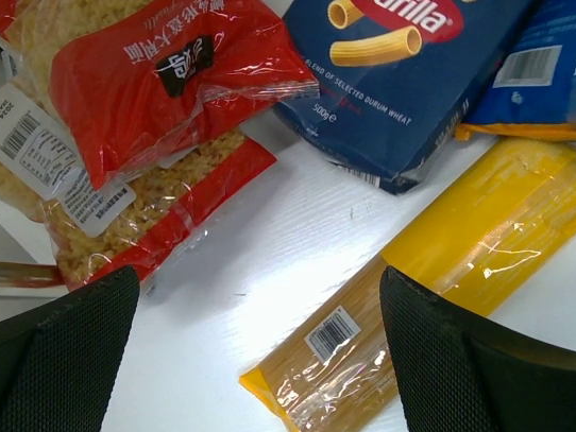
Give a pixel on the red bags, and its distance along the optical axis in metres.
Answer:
(135,84), 0.236 metres

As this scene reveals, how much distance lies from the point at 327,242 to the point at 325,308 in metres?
0.055

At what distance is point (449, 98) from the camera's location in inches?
10.38

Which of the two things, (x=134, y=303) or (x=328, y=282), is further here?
(x=328, y=282)

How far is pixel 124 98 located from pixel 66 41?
0.070 metres

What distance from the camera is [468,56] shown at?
263 mm

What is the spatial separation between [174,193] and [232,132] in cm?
6.3

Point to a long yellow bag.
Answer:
[433,284]

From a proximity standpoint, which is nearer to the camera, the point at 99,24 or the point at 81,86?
the point at 81,86

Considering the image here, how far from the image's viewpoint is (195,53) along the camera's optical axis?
0.255 metres

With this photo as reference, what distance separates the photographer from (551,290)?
11.37 inches

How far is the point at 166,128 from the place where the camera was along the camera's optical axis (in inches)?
9.65

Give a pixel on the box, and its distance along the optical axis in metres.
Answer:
(411, 51), 0.275 metres

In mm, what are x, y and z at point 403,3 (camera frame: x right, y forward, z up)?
(76, 279, 140)

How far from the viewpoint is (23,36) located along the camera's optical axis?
27.7 cm

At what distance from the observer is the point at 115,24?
25.8cm

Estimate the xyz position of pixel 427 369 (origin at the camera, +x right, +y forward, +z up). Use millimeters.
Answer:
(34, 101, -37)

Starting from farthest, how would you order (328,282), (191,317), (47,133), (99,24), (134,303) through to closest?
(191,317)
(328,282)
(47,133)
(99,24)
(134,303)

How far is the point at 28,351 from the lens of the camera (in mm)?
79

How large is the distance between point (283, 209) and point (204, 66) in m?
0.138
